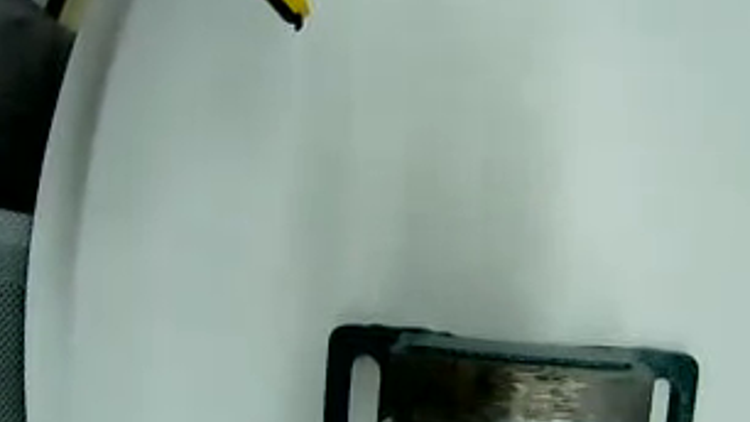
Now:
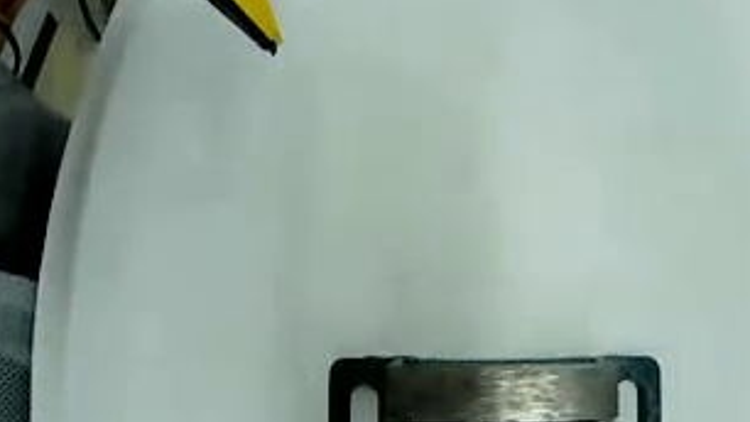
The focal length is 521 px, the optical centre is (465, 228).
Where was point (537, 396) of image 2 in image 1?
[558, 405]
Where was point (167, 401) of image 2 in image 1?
[165, 361]
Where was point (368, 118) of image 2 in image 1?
[395, 63]
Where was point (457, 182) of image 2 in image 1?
[490, 143]
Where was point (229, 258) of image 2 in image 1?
[234, 213]
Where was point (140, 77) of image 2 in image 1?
[152, 9]
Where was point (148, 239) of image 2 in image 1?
[151, 187]
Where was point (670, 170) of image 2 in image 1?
[729, 150]
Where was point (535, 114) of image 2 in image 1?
[584, 71]
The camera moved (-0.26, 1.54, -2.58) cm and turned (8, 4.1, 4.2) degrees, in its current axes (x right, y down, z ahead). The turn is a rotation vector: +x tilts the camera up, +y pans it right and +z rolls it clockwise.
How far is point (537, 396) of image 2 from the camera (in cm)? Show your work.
In image 1: (558, 405)
Lens distortion: too large to triangulate
Depth ≈ 16.4 cm
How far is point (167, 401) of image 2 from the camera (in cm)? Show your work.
In image 1: (165, 361)
Lens distortion: too large to triangulate
Depth ≈ 20.2 cm
